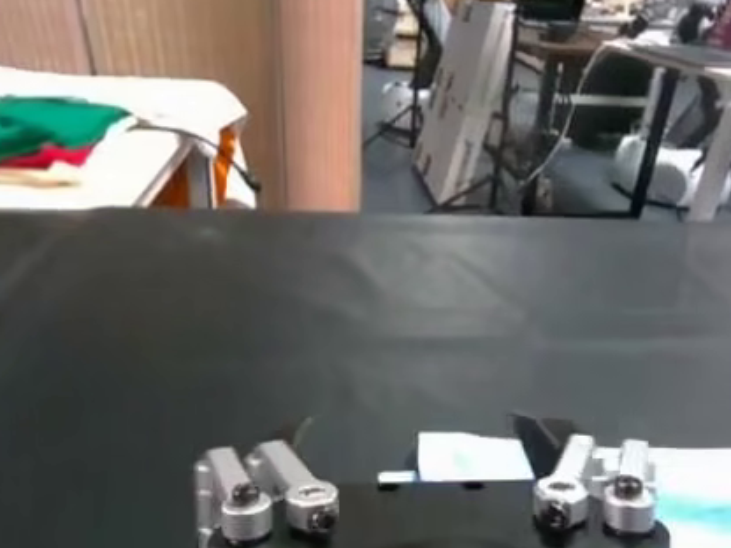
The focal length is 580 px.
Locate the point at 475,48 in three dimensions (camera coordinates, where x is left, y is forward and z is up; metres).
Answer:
(-0.447, 2.342, 0.913)

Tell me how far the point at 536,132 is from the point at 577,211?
2.231 feet

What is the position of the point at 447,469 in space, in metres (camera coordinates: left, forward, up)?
(-0.039, 0.271, -0.093)

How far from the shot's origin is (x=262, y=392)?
0.316m

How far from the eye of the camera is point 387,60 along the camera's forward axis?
215.34 inches

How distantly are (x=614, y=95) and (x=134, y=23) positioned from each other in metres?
3.020

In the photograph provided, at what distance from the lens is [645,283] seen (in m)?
0.433

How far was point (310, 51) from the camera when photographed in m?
1.508

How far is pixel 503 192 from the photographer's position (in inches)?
91.98

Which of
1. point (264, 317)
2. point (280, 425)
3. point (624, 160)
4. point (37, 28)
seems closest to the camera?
point (280, 425)

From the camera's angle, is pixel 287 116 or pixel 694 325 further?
pixel 287 116

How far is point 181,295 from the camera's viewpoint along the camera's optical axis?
400mm

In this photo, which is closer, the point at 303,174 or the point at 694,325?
the point at 694,325

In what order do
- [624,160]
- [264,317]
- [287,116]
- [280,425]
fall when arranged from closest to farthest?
1. [280,425]
2. [264,317]
3. [287,116]
4. [624,160]

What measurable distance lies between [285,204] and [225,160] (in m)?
0.865

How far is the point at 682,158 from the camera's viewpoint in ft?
8.366

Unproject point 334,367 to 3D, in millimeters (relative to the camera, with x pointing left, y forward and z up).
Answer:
(18, 335, -55)

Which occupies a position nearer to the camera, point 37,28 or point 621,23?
point 37,28

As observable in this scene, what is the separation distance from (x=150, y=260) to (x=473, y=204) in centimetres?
222.4

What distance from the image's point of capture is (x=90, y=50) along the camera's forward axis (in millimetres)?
1478

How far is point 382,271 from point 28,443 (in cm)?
24.8

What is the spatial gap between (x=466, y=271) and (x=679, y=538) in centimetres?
24.7

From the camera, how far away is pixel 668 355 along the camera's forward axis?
0.353m
